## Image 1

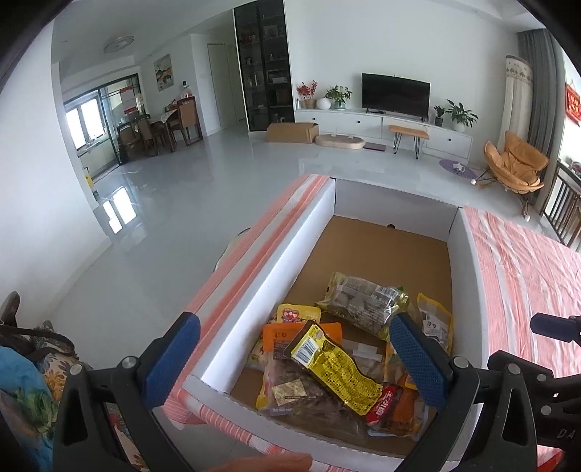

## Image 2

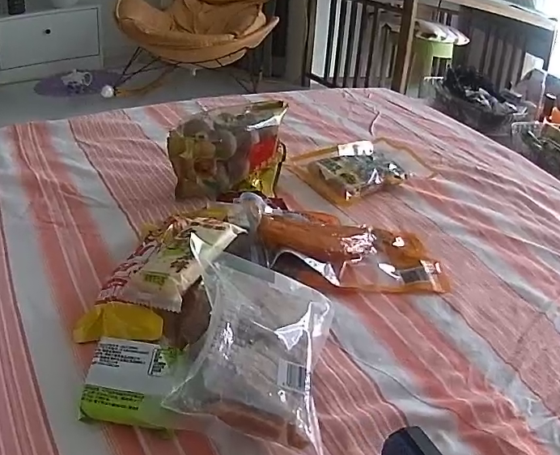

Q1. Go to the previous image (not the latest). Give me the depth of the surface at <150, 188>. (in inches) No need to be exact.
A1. About 87 inches from the camera.

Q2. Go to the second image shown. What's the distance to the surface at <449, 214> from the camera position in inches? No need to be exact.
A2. Close to 21 inches.

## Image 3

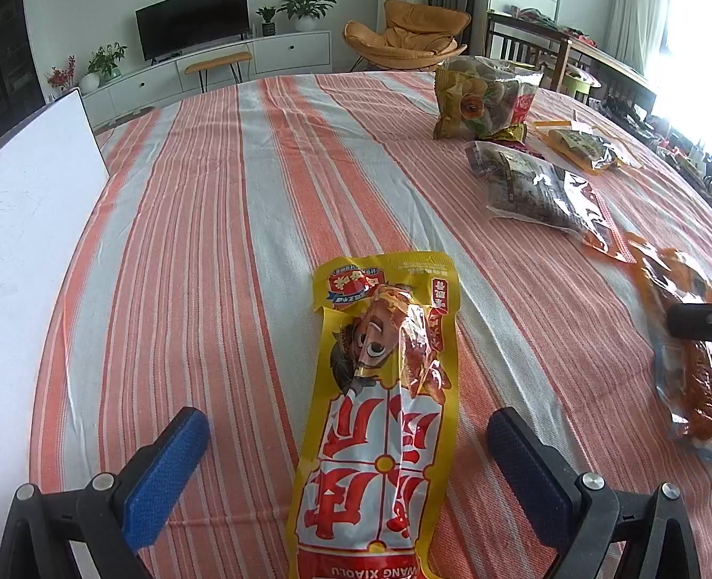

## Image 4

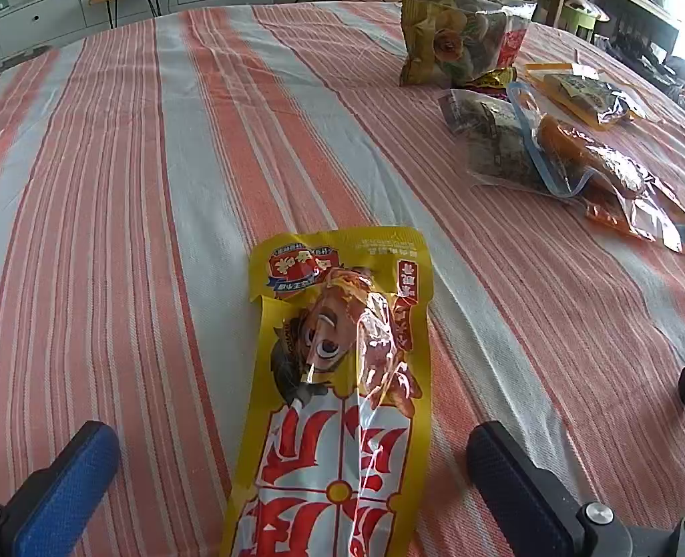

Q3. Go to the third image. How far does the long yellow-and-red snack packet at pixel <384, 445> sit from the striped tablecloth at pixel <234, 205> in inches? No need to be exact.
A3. Roughly 7 inches in a straight line.

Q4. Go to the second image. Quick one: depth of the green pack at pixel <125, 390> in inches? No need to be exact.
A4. Somewhere near 10 inches.

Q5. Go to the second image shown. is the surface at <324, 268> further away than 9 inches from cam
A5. yes

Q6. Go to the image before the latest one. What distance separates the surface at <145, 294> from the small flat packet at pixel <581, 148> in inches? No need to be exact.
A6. It's about 16 inches.

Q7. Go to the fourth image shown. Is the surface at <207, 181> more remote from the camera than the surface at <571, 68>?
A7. no

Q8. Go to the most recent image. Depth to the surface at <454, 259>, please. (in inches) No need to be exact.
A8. About 6 inches from the camera.

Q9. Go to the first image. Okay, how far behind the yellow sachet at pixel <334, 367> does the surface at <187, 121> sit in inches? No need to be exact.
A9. 113 inches more distance.

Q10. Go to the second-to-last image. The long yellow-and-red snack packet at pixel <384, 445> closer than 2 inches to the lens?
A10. no

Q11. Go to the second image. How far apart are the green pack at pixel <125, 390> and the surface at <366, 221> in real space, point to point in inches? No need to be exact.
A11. approx 12 inches

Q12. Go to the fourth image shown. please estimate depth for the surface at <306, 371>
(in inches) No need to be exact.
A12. It's about 4 inches away.

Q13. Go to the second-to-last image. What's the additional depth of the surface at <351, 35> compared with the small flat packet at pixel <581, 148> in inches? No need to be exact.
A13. Estimated 49 inches.

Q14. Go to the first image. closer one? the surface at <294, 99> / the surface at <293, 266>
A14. Closer: the surface at <293, 266>

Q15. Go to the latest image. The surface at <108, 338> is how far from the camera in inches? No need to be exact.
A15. The camera is 5 inches from the surface at <108, 338>.

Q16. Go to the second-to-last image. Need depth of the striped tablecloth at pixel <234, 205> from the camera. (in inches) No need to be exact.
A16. Its depth is about 8 inches.

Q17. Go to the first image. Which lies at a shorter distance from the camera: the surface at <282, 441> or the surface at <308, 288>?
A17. The surface at <282, 441> is closer.

